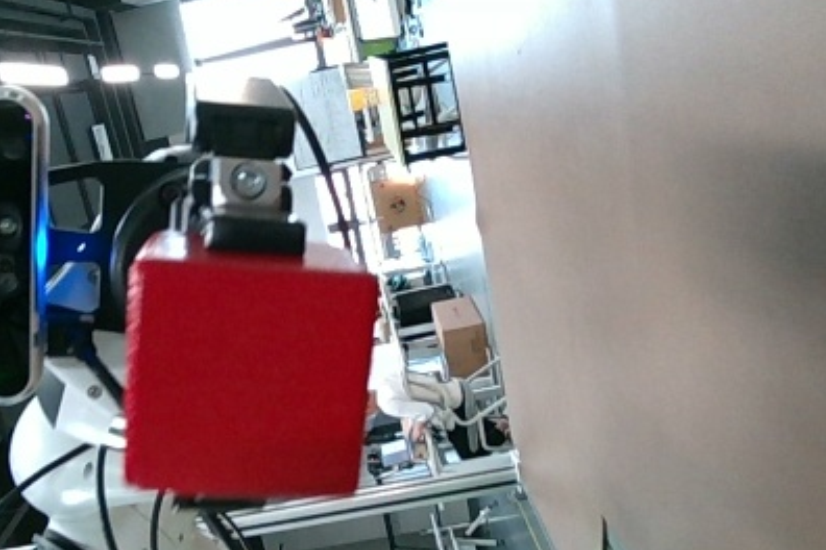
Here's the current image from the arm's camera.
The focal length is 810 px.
Prompt: For a two-finger grasp, how wide is the block? Reply in plain English.
Response: roughly 5.8 centimetres

Prompt: how far away is the block from the camera in this shot
Reply in plain English.
Response: Depth: 19.5 centimetres.

